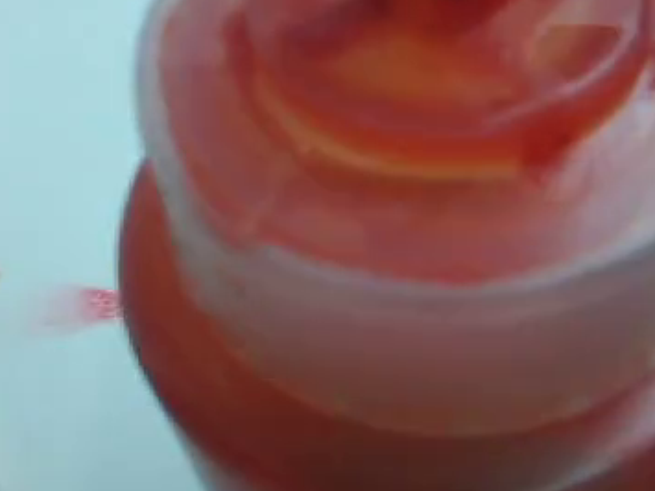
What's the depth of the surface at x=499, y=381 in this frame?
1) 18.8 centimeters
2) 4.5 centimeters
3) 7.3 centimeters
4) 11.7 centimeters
3)
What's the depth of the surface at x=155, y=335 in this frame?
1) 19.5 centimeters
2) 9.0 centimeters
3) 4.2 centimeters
2)
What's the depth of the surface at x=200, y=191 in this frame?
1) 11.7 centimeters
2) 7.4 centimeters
2)
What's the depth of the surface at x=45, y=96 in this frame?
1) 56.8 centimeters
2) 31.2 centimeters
2)
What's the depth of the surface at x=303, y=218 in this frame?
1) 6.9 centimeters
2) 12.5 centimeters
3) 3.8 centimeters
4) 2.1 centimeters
1)
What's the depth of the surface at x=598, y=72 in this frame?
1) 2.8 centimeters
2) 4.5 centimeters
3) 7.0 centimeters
3)
